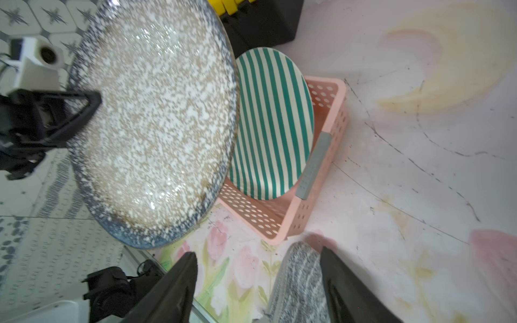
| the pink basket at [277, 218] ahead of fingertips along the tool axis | 17.3 cm |
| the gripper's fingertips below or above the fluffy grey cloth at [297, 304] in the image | above |
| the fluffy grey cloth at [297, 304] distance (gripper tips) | 19.1 cm |
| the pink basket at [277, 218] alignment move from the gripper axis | 3.5 cm to the right / 13.8 cm down |
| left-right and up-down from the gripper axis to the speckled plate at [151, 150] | 11.9 cm to the left / 0.4 cm up |
